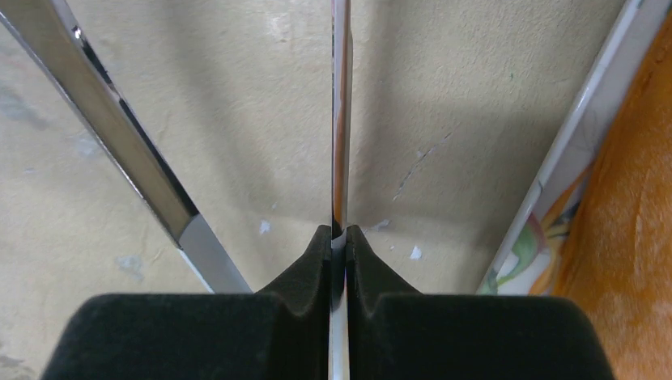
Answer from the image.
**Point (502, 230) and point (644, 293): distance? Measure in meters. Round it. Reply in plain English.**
The Euclidean distance from point (502, 230) to point (644, 293) measures 0.05 m.

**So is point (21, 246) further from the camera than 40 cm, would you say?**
no

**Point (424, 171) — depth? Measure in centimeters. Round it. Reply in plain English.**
Point (424, 171) lies at roughly 14 cm from the camera.

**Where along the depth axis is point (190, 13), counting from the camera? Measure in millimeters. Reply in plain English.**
Point (190, 13) lies at roughly 129 mm from the camera.

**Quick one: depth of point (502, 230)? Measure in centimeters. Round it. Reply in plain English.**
Along the camera's viewing axis, point (502, 230) is 15 cm out.

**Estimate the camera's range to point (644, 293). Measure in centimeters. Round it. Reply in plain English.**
Along the camera's viewing axis, point (644, 293) is 10 cm out.

